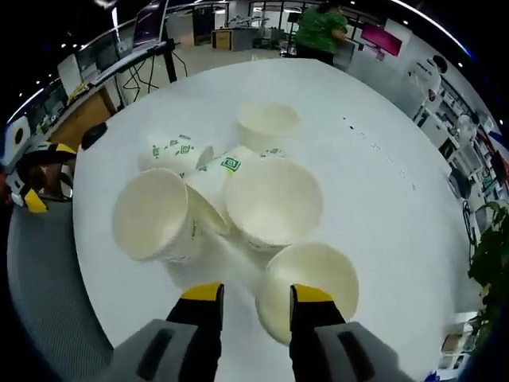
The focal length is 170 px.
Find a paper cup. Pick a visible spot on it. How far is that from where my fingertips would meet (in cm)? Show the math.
Where the fingertips would meet: at (269, 270), depth ≈ 12.8 cm
Paper cup: at (274, 203), depth ≈ 12.0 cm
Forward = object depth − fingertip depth = 12.0 − 12.8 = -0.8 cm
Right of the fingertips ≈ 0.2 cm
Down from the fingertips ≈ -5.5 cm
Distance = √(forward² + right² + down²) = √((-0.8)² + 0.2² + (-5.5)²) = 5.6 cm
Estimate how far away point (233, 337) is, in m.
0.13
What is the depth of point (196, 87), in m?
0.36
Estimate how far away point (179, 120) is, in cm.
28.4
